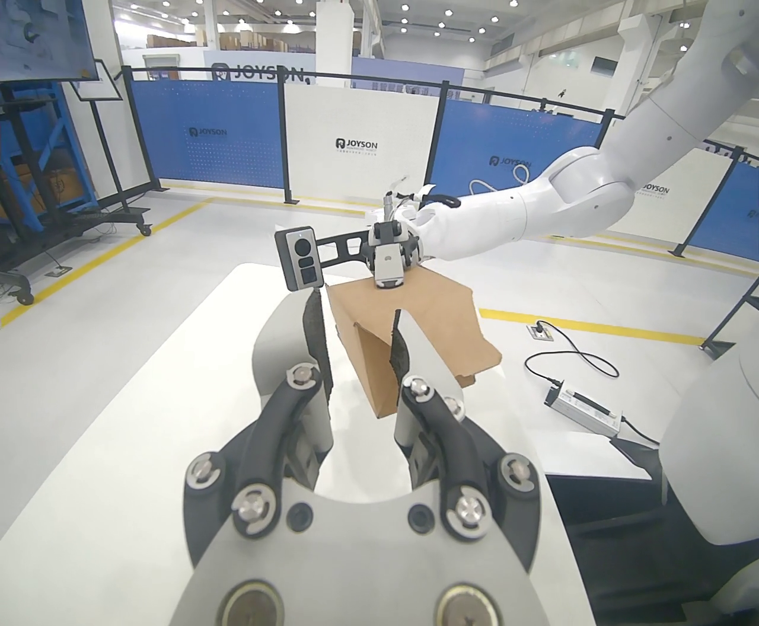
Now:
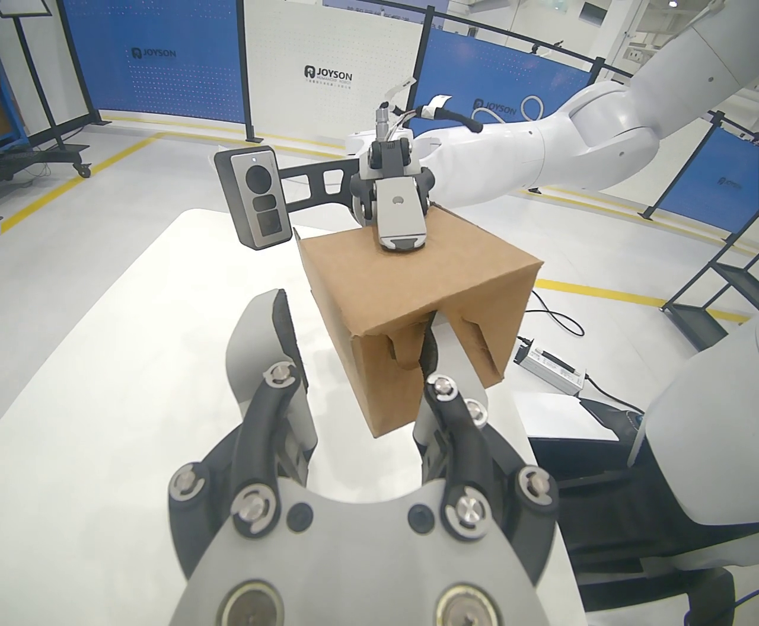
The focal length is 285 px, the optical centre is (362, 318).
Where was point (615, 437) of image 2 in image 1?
[648, 476]
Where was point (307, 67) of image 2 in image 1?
[338, 140]
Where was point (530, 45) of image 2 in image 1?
[542, 105]
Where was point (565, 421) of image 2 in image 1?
[593, 459]
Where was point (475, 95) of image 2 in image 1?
[491, 153]
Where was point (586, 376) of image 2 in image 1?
[622, 418]
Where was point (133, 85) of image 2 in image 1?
[190, 158]
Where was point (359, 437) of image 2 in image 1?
[382, 451]
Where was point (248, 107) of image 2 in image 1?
[287, 174]
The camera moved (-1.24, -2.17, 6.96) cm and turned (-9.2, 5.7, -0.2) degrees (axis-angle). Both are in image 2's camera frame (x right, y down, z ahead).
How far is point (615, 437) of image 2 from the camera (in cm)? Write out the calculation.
Same point in image 1: (648, 476)
Lens distortion: too large to triangulate
Depth by eye ≈ 64.2 cm
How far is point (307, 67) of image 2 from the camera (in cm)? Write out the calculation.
Same point in image 1: (338, 140)
Lens distortion: too large to triangulate
Depth by eye ≈ 221.9 cm
